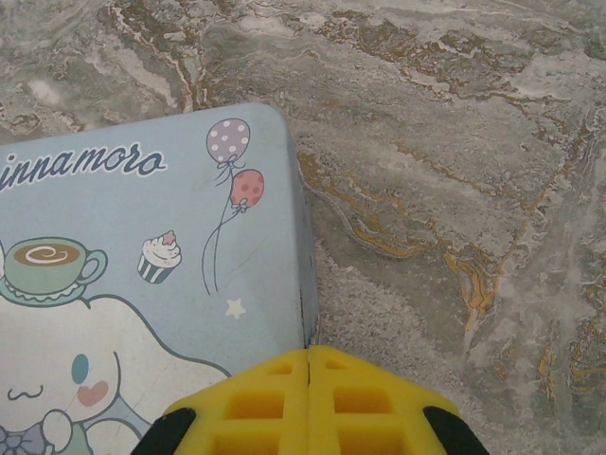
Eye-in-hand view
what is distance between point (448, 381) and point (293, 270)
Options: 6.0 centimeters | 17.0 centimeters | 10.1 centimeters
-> 10.1 centimeters
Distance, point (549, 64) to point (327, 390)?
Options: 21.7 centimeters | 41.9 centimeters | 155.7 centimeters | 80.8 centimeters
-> 21.7 centimeters
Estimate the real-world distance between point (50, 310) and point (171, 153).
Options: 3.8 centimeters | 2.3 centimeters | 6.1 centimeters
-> 6.1 centimeters
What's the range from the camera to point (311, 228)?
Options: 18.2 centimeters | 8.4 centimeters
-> 18.2 centimeters
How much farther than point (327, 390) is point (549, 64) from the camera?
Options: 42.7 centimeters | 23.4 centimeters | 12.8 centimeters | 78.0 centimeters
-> 12.8 centimeters
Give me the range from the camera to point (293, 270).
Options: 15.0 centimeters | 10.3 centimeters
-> 10.3 centimeters
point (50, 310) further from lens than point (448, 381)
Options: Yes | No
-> No
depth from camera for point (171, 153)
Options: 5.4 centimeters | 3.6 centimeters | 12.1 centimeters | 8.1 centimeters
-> 12.1 centimeters
